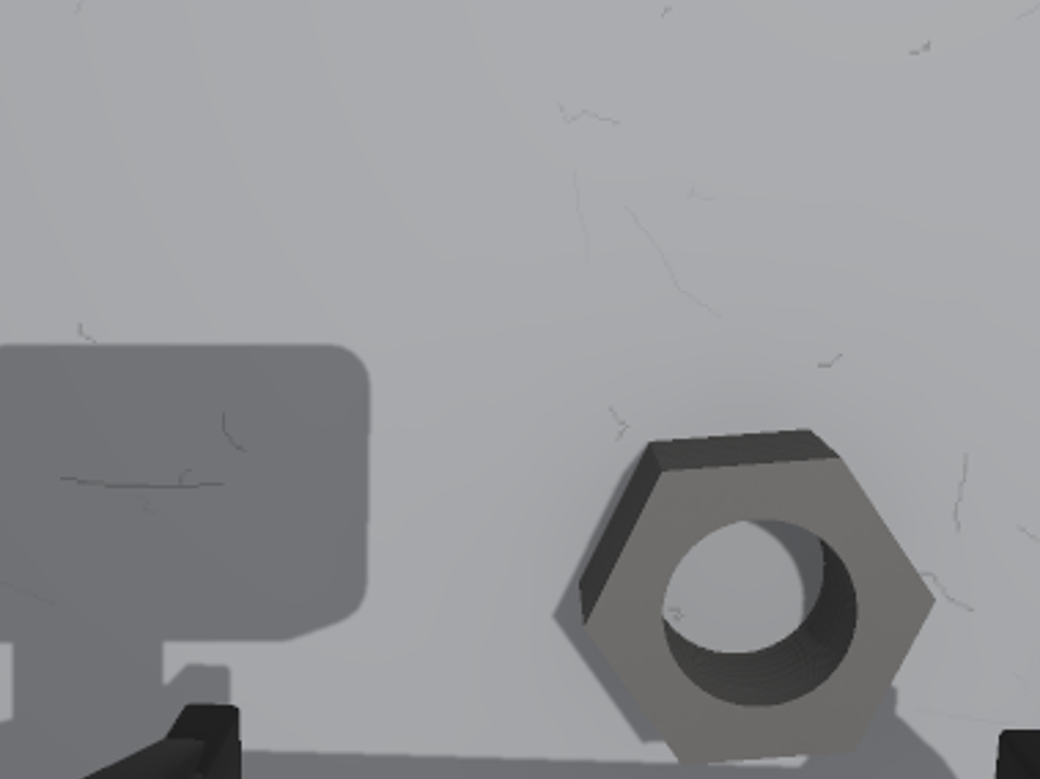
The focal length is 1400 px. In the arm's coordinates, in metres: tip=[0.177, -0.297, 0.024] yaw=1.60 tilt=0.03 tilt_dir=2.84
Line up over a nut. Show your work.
Nut: pixel (788, 676)
Spot straight below the gripper: (599, 631)
Offset right in the picture ≈ 0.025 m
Offset up in the picture ≈ -0.002 m
Picture right, in the arm's axes = (cos(yaw), sin(yaw)) = (cos(1.60), sin(1.60)) = (-0.029, 1.000)
Picture up, in the arm's axes = (-sin(yaw), cos(yaw)) = (-1.000, -0.029)
Move = offset right × picture right + offset up × picture up = 0.025 × (-0.029, 1.000) + (-0.002) × (-1.000, -0.029) = (0.001, 0.025) m
New position = tip + move = (0.177, -0.297) + (0.001, 0.025) = (0.178, -0.272) m
Distance to move = √(0.001² + 0.025²) = 0.025 m
Lined up before the move (within 0.02 m)? 0.025 ≥ 0.02, so no
